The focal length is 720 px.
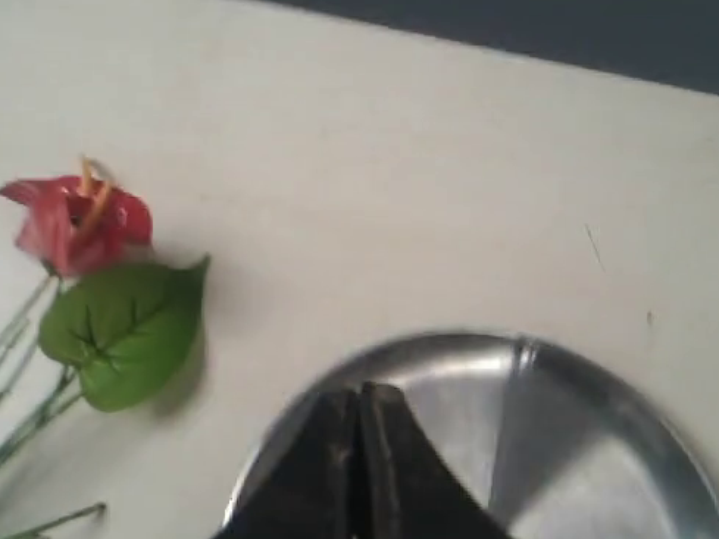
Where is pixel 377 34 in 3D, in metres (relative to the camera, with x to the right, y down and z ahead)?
(0.013, -0.172, 0.525)

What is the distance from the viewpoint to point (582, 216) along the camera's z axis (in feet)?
1.508

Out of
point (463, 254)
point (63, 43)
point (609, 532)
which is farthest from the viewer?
point (63, 43)

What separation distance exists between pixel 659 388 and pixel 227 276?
0.262 metres

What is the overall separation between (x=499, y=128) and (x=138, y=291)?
25.6 cm

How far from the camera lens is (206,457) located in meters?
0.406

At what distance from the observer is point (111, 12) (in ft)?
1.779

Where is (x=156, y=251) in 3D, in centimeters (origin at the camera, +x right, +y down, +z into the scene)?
(-12.8, -1.1, 45.9)

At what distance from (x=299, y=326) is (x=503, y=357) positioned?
0.121m

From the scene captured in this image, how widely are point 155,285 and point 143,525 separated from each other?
0.428ft

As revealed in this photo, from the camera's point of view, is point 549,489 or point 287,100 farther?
point 287,100

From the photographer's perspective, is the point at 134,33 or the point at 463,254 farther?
the point at 134,33

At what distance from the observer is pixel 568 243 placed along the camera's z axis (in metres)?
0.453

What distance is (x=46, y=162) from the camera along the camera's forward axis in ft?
1.604

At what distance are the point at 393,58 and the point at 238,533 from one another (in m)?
0.477

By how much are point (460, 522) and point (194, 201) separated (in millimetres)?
419

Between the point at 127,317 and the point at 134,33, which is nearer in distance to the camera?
the point at 127,317

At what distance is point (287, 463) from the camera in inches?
3.56

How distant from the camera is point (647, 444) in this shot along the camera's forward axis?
39.2cm

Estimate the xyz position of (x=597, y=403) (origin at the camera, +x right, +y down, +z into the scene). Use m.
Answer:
(0.130, 0.073, 0.401)

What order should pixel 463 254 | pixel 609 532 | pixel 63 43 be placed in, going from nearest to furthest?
pixel 609 532 → pixel 463 254 → pixel 63 43

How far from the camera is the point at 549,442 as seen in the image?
15.71 inches

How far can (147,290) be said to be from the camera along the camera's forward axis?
42.1 cm
